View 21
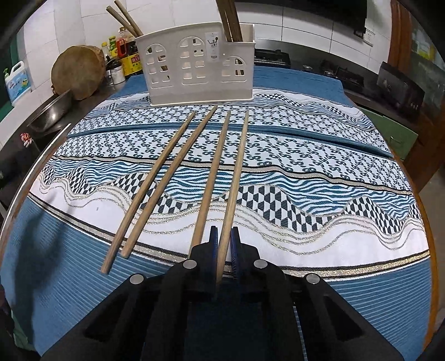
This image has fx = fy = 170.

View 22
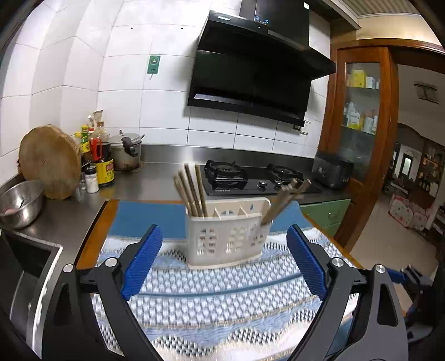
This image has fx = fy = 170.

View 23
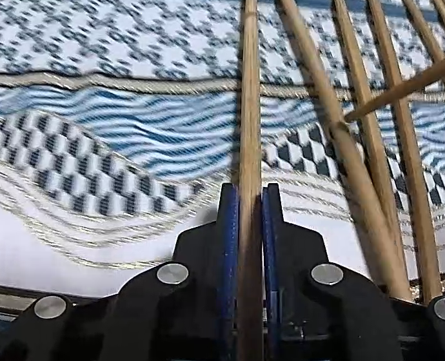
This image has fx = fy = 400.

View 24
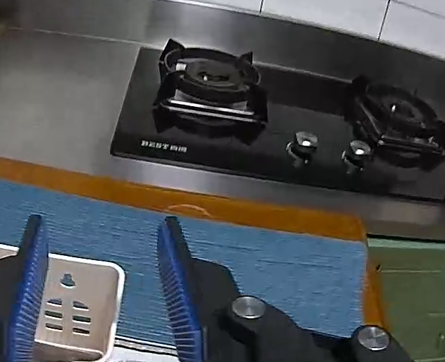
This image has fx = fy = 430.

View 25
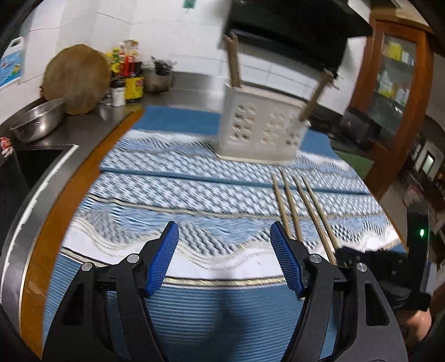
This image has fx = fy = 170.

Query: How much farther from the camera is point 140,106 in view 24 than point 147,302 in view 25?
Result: 62.1 cm
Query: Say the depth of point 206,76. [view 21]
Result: 23.1 cm
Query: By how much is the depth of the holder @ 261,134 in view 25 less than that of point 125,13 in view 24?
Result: 60.5 cm
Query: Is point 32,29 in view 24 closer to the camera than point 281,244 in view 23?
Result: no
